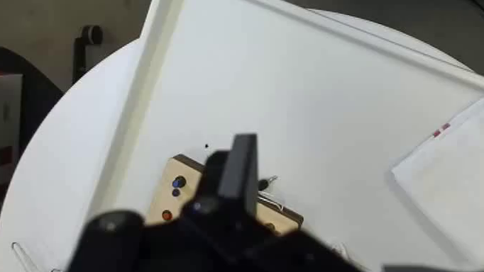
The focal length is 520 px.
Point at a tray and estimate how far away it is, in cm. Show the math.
Location: (252, 65)
Edge pixels: (356, 260), (422, 54)
Apparent size = √((422 - 356)² + (260 - 54)²) = 216 px
Real size ≈ 27.9 cm
Distance = focal length · real size / apparent size = 520 · 27.9 / 216 = 67.2 cm
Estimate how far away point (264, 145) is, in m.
0.697
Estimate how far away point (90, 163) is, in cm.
78.4
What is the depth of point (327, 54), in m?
0.666
